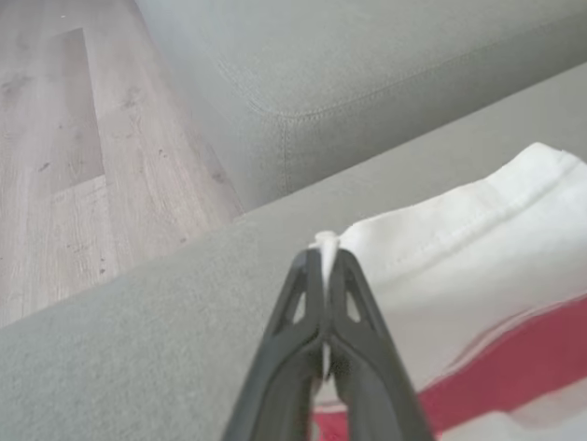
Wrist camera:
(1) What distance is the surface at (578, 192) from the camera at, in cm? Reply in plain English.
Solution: The surface at (578, 192) sits 15.3 centimetres from the camera.
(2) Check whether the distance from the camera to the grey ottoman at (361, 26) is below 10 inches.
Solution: nope
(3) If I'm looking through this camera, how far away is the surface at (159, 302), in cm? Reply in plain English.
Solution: The estimated depth of the surface at (159, 302) from the camera is 31.5 centimetres.
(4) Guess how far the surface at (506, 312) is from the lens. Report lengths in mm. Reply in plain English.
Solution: From the viewpoint of this photo, the surface at (506, 312) is 147 millimetres away.
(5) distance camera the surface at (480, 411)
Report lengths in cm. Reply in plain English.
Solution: The surface at (480, 411) has a depth from the camera of 18.0 centimetres.
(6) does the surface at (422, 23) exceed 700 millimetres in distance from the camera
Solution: nope
